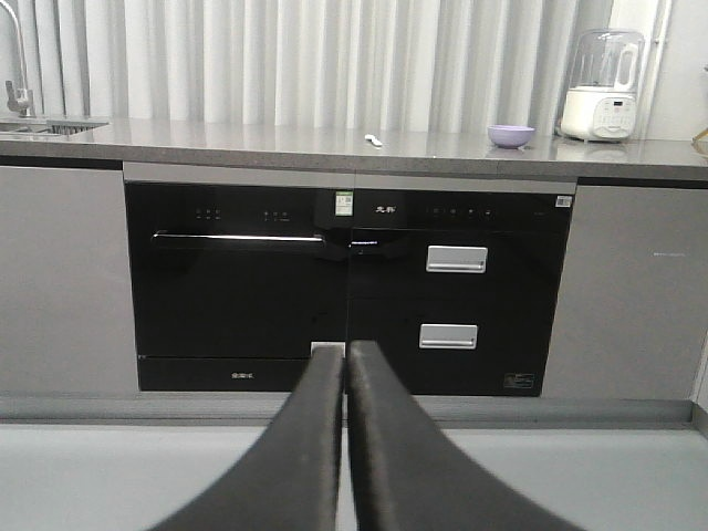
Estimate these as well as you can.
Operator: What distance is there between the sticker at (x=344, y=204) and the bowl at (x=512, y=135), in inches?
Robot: approximately 21 inches
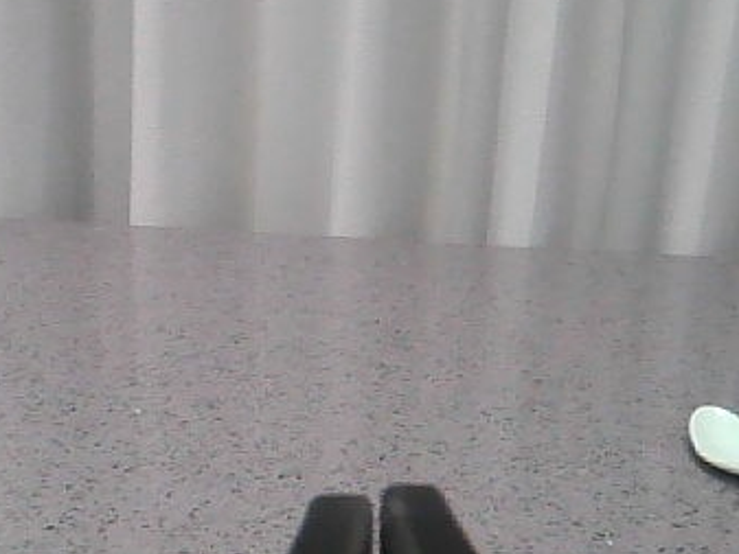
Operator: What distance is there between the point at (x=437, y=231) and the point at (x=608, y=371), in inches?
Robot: approximately 11 inches
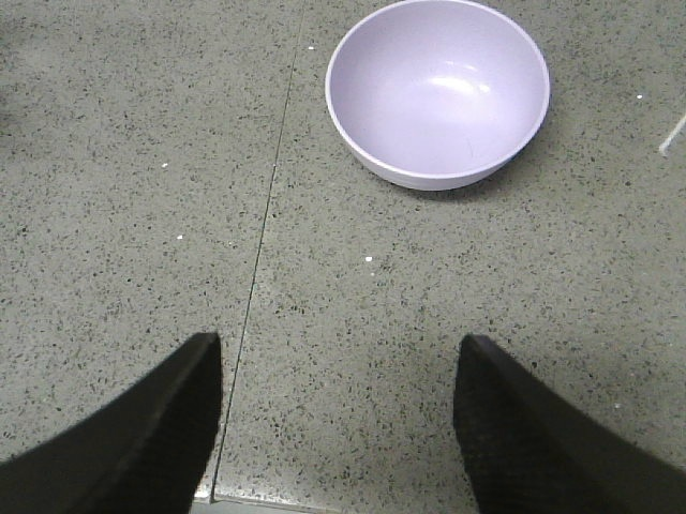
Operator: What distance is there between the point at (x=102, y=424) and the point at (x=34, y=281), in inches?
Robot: approximately 13 inches
